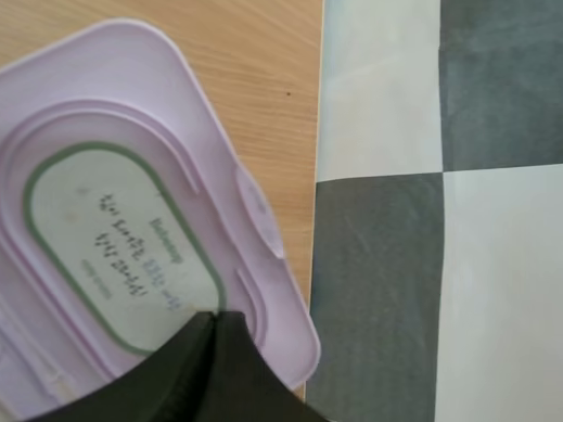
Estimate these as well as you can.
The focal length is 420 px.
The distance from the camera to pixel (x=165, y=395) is 64 mm.
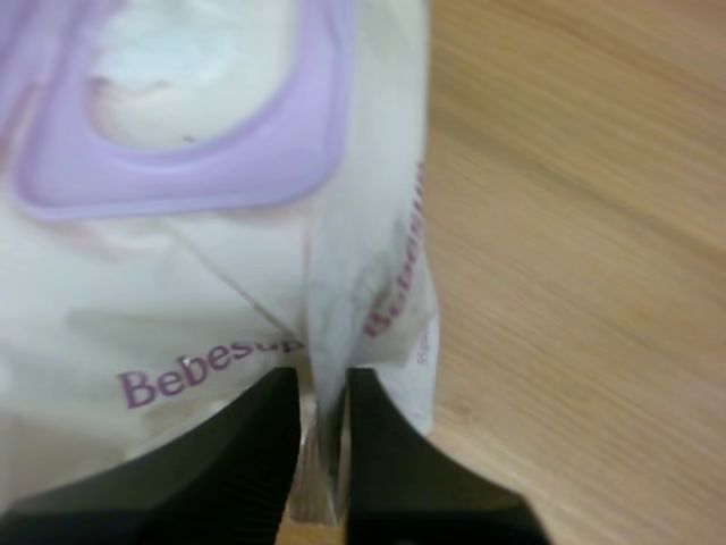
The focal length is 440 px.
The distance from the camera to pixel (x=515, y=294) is 173 mm.
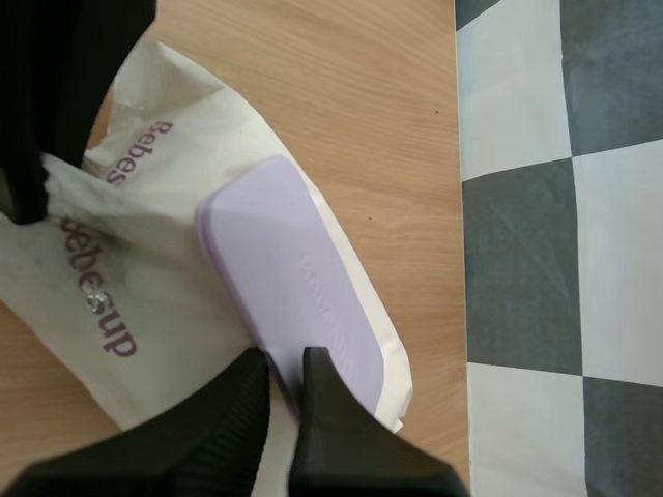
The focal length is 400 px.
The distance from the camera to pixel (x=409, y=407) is 288 mm.
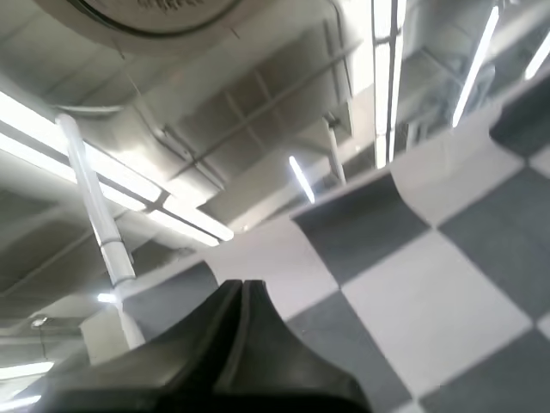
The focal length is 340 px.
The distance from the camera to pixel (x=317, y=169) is 4364 mm.
